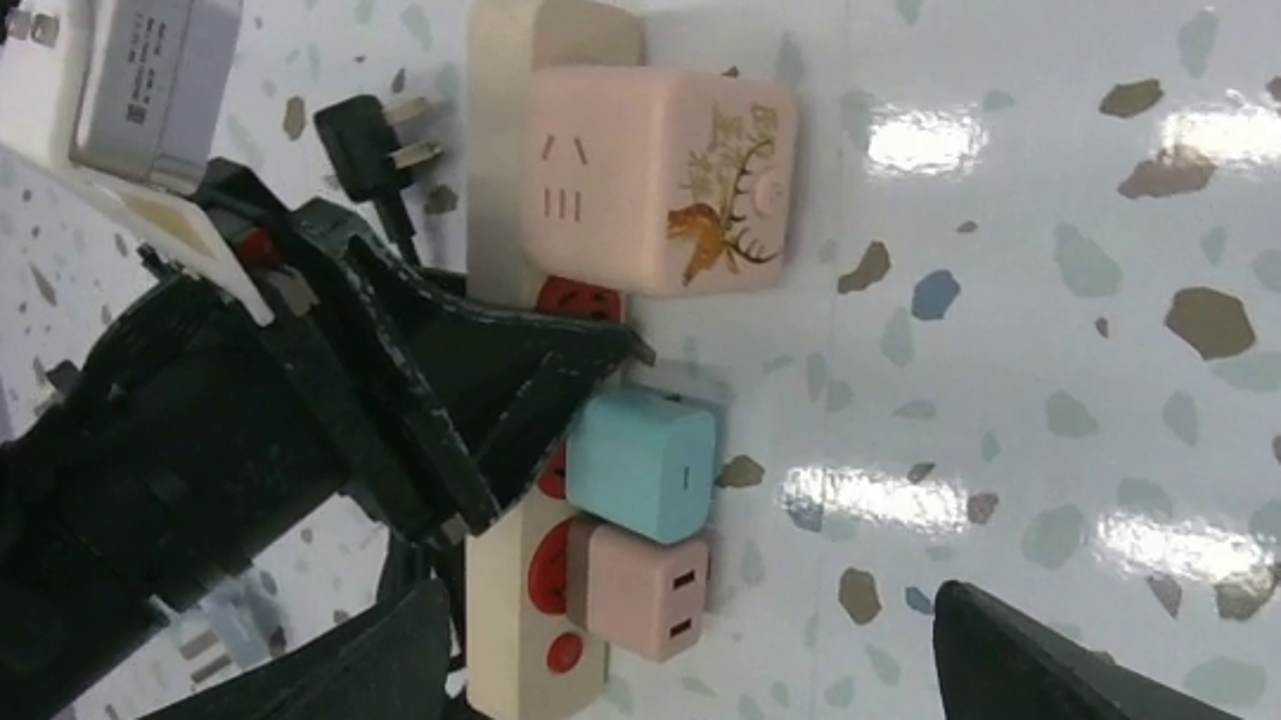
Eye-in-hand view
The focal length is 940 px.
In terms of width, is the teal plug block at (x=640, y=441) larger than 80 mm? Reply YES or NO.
NO
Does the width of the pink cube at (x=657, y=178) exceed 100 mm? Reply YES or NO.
NO
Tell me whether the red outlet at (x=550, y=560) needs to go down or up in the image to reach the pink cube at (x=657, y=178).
Up
